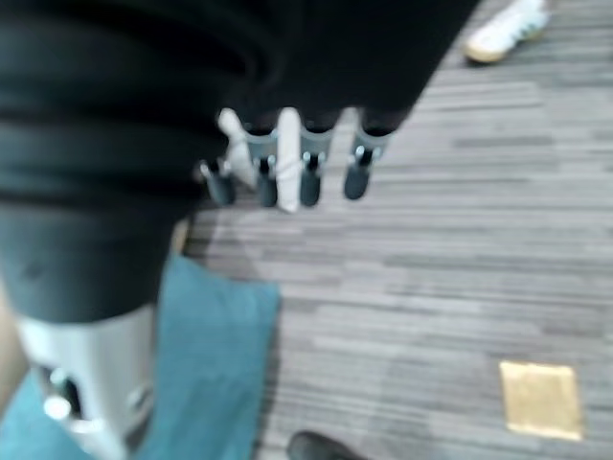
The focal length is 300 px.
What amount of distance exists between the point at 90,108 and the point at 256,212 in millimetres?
711

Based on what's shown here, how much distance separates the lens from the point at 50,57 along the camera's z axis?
0.149 ft

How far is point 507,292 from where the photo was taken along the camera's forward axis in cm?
55.6

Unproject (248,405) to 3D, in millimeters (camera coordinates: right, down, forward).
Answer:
(-73, 269, 505)

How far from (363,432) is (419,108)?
2.439 ft

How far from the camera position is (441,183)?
2.222 feet

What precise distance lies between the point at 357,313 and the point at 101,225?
0.581 metres

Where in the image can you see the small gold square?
(541, 399)

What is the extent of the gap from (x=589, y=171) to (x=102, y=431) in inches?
33.85

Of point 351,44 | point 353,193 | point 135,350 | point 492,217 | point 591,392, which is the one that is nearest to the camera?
point 351,44

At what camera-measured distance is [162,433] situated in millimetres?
406

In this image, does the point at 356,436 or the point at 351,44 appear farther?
the point at 356,436

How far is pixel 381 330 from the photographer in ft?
1.897

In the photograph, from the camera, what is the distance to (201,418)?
0.445 meters

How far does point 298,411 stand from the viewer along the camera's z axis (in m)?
0.555

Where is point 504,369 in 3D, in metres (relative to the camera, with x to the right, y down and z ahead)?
(0.355, 0.209, 0.508)

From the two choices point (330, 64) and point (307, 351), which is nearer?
point (330, 64)

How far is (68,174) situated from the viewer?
2.27 inches
